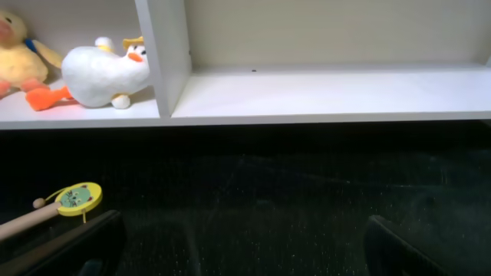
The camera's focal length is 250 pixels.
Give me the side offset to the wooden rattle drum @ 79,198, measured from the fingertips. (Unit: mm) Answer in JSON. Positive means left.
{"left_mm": 203}
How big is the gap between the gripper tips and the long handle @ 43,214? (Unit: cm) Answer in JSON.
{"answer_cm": 29.3}
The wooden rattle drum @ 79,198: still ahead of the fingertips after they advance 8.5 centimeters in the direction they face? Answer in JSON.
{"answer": true}
